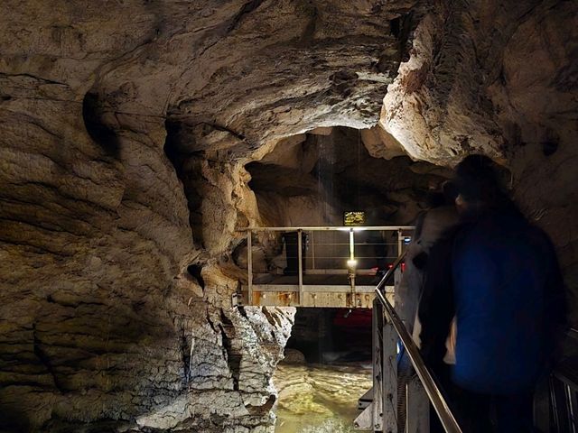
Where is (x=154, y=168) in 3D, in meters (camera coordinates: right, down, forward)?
(-1.78, -0.64, 5.44)

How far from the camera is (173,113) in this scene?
580 cm

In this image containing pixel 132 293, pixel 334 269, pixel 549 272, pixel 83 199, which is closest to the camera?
pixel 549 272

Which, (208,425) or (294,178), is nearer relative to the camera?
(208,425)

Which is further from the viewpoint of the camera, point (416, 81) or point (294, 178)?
point (294, 178)

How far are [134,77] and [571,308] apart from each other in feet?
16.1

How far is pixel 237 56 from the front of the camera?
4.73 m

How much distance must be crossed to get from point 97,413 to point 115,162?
3.26m

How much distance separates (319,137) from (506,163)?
307 inches

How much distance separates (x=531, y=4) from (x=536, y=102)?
0.92 m

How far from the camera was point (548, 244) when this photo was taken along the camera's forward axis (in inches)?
73.1

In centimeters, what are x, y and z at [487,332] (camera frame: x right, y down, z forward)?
(85, 50, 176)

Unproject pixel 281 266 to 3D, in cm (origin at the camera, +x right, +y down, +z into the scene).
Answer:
(-21, 135, 1103)

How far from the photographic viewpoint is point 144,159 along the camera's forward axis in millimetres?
5285

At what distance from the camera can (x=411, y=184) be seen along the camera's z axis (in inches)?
556

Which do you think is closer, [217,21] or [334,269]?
[217,21]

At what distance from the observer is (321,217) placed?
13258mm

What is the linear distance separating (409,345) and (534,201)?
122 inches

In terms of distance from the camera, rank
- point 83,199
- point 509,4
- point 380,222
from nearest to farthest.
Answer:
point 509,4 < point 83,199 < point 380,222

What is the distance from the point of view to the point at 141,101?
5.09 meters

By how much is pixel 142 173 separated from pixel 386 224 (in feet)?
36.4

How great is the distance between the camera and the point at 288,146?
11.6m

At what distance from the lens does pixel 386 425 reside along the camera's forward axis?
283 cm
